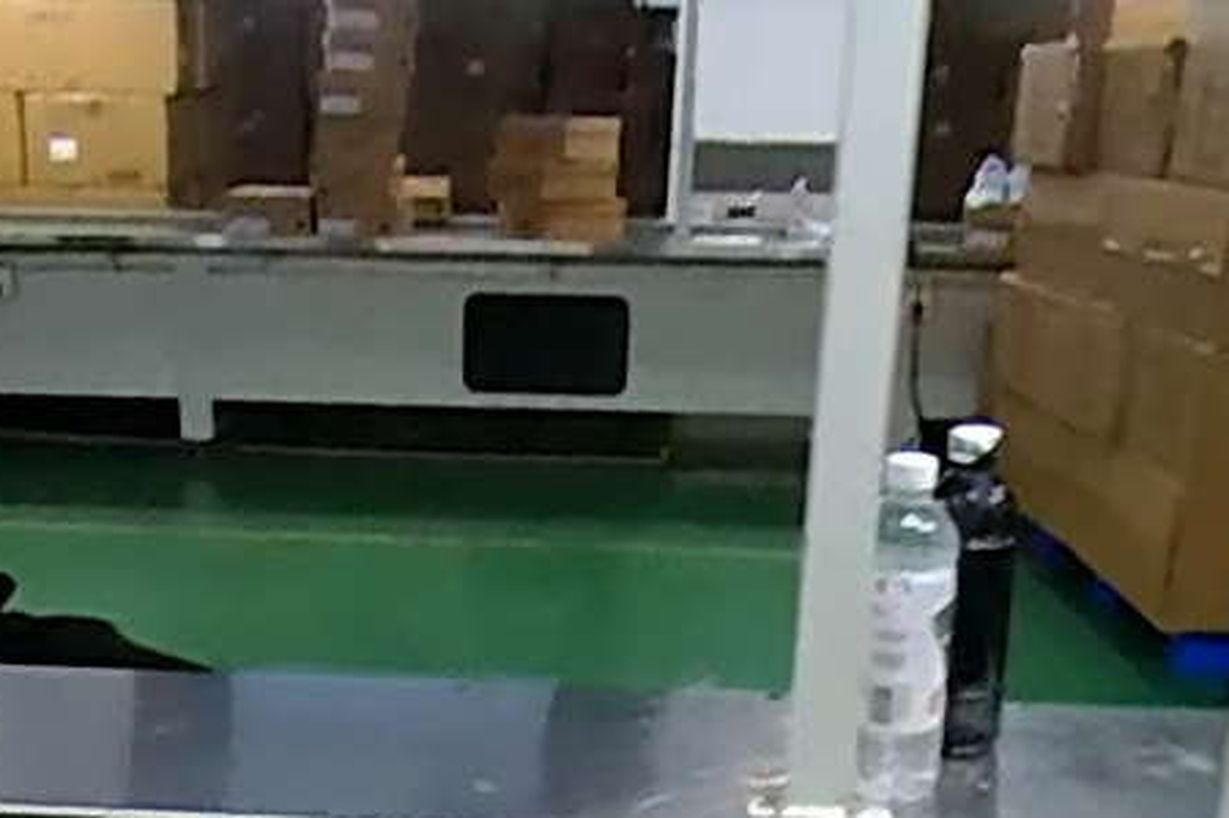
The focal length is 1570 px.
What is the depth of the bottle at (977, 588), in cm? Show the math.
Opposite edges: (975, 419), (982, 755)
True span ~ 22.2 cm
Span in pixels = sqrt((982 - 975)**2 + (755 - 419)**2) = 336 px
Depth = focal length * true span / span in pixels = 1570 * 22.2 / 336 = 103.7 cm
